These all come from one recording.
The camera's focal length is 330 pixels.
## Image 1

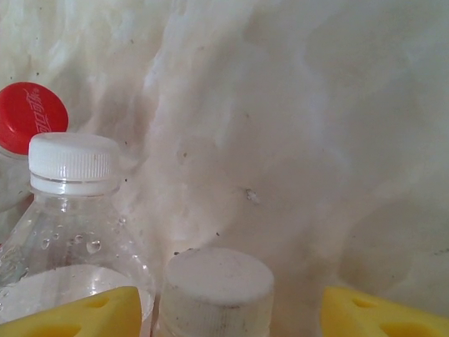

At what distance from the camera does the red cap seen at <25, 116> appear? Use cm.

13.8

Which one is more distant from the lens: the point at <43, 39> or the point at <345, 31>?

point at <43, 39>

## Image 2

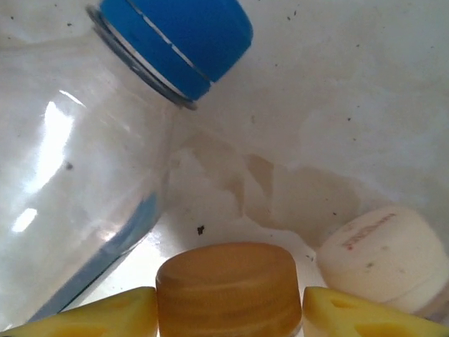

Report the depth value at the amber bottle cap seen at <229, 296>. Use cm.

8.1

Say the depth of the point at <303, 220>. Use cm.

10.8

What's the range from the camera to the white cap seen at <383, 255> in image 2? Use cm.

7.7

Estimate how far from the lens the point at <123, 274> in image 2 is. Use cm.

11.9

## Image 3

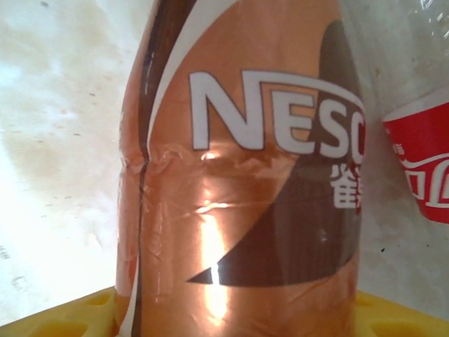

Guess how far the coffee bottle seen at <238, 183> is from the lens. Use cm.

6.0

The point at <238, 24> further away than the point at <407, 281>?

No

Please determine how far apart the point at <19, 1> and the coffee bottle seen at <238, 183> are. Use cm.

15.1

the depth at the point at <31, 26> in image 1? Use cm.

20.6

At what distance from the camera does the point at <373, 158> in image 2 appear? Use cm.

10.2

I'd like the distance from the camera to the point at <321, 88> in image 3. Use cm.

6.6

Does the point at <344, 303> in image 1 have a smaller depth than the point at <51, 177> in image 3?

Yes

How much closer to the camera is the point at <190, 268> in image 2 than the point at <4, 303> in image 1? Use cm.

2.4

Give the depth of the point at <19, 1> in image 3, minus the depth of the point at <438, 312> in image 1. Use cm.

6.4

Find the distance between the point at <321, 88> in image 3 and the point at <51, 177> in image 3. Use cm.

13.1

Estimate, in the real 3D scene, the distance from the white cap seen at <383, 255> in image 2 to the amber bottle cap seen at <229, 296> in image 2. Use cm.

3.9

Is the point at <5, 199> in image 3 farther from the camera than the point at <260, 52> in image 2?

Yes

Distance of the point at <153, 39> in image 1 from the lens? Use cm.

14.3

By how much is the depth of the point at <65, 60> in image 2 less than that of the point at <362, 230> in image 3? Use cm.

5.3

